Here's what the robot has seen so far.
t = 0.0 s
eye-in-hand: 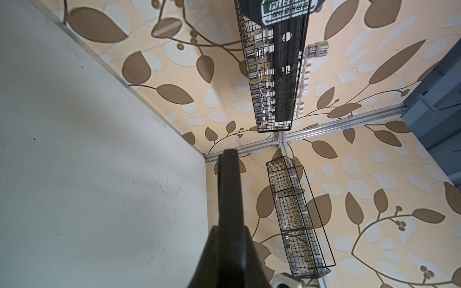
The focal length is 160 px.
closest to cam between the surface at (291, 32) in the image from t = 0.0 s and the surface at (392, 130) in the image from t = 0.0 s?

surface at (291, 32) in the image from t = 0.0 s

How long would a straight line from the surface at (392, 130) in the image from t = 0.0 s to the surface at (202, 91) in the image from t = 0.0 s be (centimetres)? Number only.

83

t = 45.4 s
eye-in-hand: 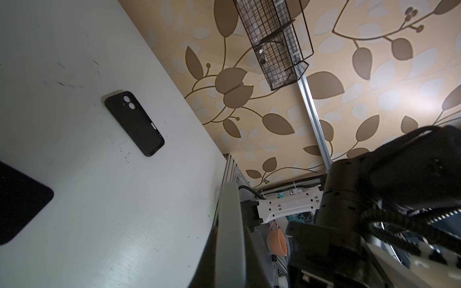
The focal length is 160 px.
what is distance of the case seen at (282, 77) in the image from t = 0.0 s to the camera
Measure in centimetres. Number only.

30

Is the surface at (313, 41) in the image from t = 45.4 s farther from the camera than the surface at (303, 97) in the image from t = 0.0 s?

No

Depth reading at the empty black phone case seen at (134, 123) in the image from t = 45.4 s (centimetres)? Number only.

39

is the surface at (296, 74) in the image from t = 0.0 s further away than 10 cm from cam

Yes

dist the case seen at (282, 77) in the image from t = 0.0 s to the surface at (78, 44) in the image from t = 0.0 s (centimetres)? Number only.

42

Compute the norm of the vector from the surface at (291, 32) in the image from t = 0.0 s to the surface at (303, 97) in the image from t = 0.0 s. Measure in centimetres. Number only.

41

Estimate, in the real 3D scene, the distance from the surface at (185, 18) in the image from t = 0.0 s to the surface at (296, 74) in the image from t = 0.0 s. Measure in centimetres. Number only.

27

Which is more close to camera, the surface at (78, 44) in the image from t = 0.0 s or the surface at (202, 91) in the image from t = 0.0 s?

surface at (78, 44) in the image from t = 0.0 s

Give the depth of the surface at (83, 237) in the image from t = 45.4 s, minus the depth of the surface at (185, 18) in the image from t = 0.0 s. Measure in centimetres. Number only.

-10

